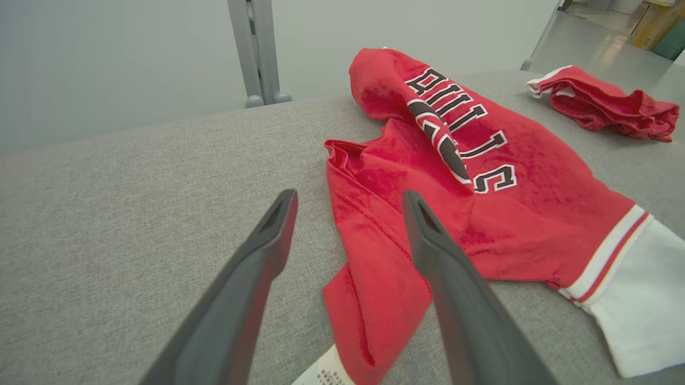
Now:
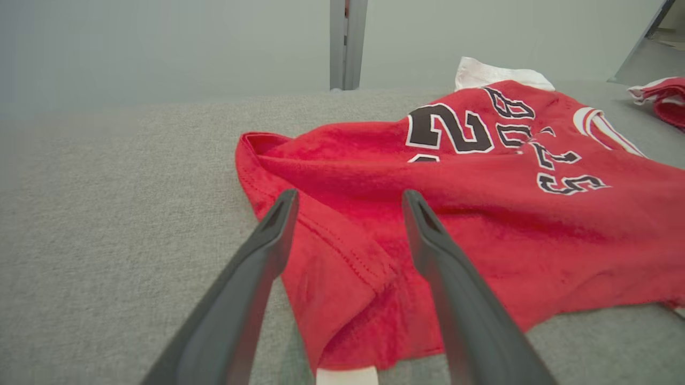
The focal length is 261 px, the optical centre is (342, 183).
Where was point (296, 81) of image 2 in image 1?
[209, 96]
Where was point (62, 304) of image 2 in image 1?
out of view
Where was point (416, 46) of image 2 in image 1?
[334, 47]
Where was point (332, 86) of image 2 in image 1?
[251, 97]
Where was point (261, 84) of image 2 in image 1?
[168, 103]
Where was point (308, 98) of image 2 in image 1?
[196, 131]
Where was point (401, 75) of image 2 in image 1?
[324, 77]
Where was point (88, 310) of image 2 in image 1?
out of view
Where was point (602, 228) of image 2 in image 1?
hidden
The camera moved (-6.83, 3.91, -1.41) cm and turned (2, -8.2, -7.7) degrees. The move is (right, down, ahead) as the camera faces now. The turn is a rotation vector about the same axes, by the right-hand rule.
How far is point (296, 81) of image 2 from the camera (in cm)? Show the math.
Same point in image 1: (209, 96)
Lens distortion: small
With the camera's turn undone = (209, 96) rotated by (-2, 8.2, 7.7) degrees = (265, 97)
Parallax in x = 265 - 296 = -31 px
Pixels from centre = 265 - 342 = -77 px
Depth = (focal length × move right - pixels from centre × move ahead) / parallax = (261 × (-6.83) - (-77) × (-1.41)) / (-31) = (-1782.63 - 108.57) / (-31) = -1891.2 / (-31) = 61.0 cm
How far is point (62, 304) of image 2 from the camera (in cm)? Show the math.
Same point in image 1: out of view, so can't triangulate
Depth by eye ≈ 12.6 cm
